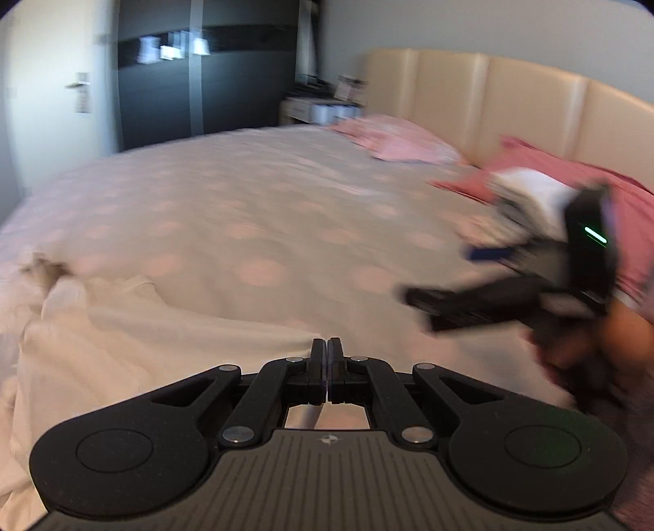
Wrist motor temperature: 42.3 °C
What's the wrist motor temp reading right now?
The wrist motor temperature reads 42.3 °C.
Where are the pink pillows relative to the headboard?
The pink pillows are on the bed, next to the padded headboard.
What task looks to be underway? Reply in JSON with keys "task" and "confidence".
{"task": "handling or folding cloth items on a bed", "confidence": "medium"}
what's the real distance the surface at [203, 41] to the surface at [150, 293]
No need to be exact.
2.35 m
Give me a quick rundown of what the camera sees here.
It's a bedroom with a large bed that has a grey cover with pink spots, a padded cream headboard and pink pillows. Cream fabric lies at the left by the black gripper, and a second black handheld device with a lit green strip is blurred at the right, with a hand by it. A white door and a dark wardrobe are in the background.
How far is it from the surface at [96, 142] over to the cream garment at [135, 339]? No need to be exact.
2.36 m
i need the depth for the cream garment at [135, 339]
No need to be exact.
0.33 m
